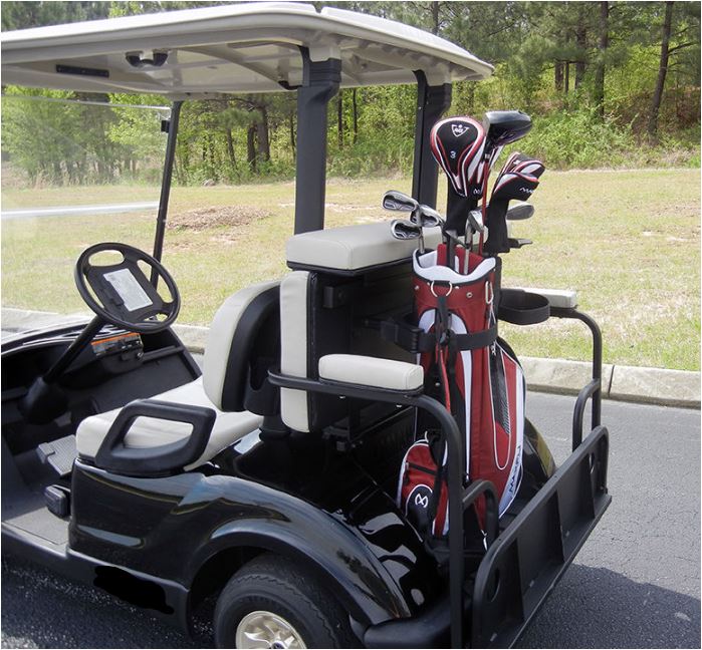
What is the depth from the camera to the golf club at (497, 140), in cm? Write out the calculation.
Edge pixels: (488, 111), (485, 224)
Real size parallel to the image plane ~ 27.6 cm
Apparent size = sqrt((488 - 485)**2 + (224 - 111)**2) = 113 px
Focal length ~ 730 px
Distance from the camera = focal length * real size / apparent size = 730 * 27.6 / 113 = 178.3 cm
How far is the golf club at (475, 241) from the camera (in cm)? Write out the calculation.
Edge pixels: (477, 209), (472, 271)
Real size parallel to the image plane ~ 15.5 cm
Apparent size = sqrt((477 - 472)**2 + (271 - 209)**2) = 62 px
Distance from the camera = focal length * real size / apparent size = 730 * 15.5 / 62 = 182.5 cm
